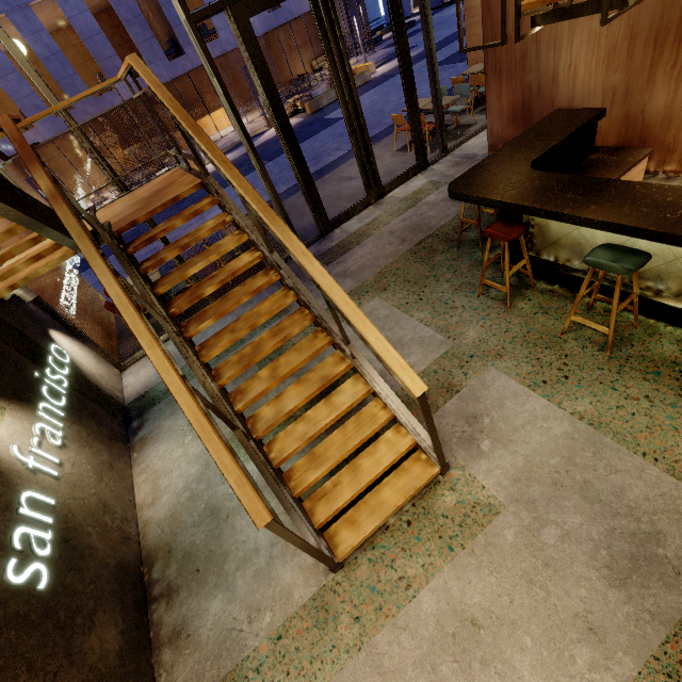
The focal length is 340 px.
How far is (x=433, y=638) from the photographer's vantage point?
7.62ft

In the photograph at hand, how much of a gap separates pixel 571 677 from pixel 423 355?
2725 mm

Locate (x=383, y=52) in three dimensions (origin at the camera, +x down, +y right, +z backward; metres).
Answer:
(-19.18, 2.80, -22.69)

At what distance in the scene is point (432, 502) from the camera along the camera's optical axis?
9.52ft

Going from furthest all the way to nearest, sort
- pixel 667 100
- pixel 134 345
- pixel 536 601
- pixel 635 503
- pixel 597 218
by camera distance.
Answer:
pixel 134 345 → pixel 667 100 → pixel 597 218 → pixel 635 503 → pixel 536 601

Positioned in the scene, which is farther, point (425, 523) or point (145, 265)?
point (145, 265)

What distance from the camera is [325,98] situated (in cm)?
1791

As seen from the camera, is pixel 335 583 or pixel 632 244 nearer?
pixel 335 583

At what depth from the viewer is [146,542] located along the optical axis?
11.7 ft

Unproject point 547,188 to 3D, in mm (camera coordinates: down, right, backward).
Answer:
(-1499, 2021, -3342)

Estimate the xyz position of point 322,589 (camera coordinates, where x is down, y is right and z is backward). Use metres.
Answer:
(2.00, -0.15, -2.74)

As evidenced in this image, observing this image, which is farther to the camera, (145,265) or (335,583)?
(145,265)

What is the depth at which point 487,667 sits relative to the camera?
2.15 metres

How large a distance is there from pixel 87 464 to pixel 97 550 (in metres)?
1.01

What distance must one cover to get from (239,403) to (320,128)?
617 inches

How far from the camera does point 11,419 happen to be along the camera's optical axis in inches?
125

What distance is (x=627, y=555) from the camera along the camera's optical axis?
2.27 meters

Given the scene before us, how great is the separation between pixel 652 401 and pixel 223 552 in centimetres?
403

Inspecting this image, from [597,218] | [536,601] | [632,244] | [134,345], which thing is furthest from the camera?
[134,345]

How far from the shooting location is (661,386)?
2.91 metres

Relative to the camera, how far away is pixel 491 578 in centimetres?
243

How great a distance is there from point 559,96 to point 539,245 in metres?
2.98

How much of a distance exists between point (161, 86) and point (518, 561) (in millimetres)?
4754
